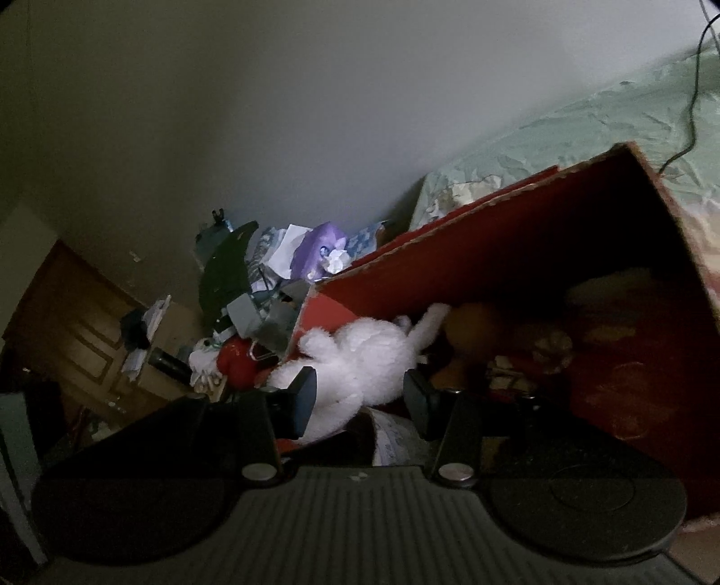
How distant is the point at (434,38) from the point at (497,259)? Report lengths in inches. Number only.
15.1

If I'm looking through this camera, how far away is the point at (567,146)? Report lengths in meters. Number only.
0.339

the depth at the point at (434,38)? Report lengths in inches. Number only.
14.9

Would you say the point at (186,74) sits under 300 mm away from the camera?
no

